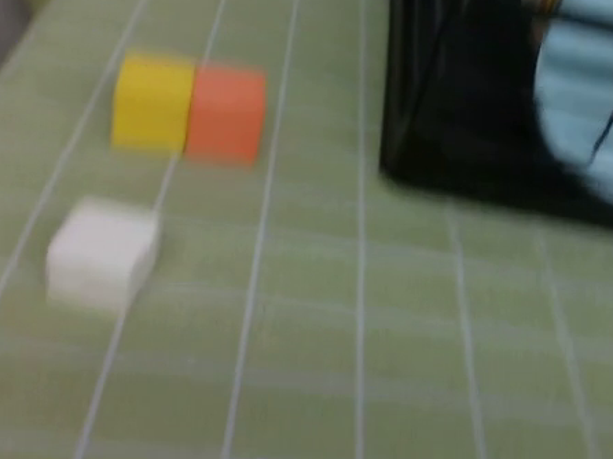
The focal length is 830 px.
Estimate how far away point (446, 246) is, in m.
0.44
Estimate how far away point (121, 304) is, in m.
0.35
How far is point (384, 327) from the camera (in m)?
0.38
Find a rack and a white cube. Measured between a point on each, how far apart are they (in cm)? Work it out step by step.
Rack: pixel (461, 132), depth ≈ 50.5 cm
White cube: pixel (103, 248), depth ≈ 34.8 cm
Offset in the image plane ≈ 16.9 cm
Depth offset = 50.5 − 34.8 = 15.7 cm
Distance = √(offset in the image plane² + depth offset²) = √(16.9² + 15.7²) = 23.1 cm
